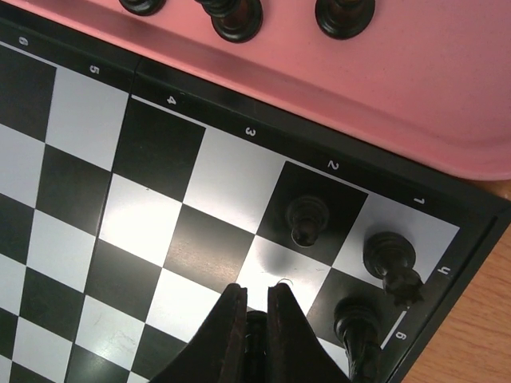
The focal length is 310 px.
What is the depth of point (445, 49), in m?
0.11
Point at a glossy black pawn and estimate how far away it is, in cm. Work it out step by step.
Location: (341, 19)
Edges: (316, 19), (370, 19)
Span in the image = 370 − 316 = 54 px
Real span ≈ 1.8 cm
Depth = focal length × real span ÷ span in the image = 310 × 1.8 ÷ 54 = 10.3 cm
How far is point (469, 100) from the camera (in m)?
0.11
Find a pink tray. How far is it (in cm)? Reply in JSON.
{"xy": [417, 87], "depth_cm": 11.1}
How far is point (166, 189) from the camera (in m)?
0.12
